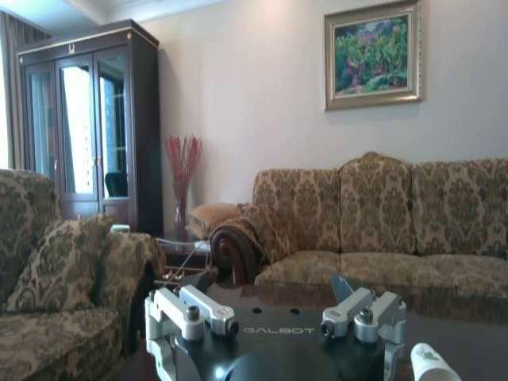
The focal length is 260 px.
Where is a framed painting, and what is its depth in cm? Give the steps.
Position in the image: (373, 51)
Edges: (326, 55), (422, 54)
Size in pixels = sqrt((422 - 326)^2 + (55 - 54)^2) = 96 px
Real size: about 80.2 cm
Distance from the camera = focal length * real size / size in pixels = 260 * 80.2 / 96 = 217.2 cm
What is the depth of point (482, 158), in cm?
209.0
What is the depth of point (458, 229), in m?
1.81
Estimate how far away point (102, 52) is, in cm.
261.6
